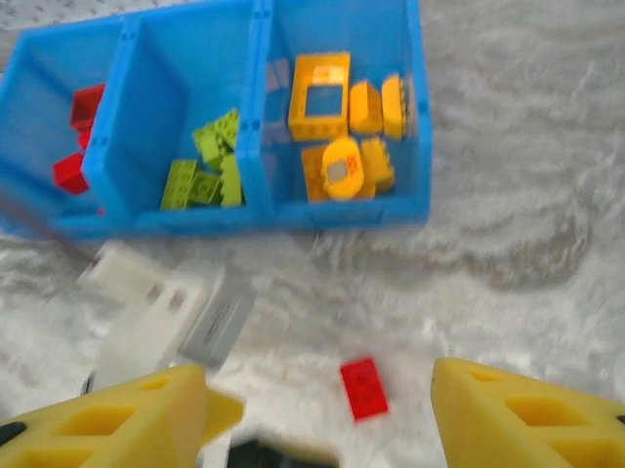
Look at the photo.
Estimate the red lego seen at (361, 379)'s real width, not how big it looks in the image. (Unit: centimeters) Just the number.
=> 3.1
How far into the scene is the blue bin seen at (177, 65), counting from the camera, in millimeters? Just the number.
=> 473
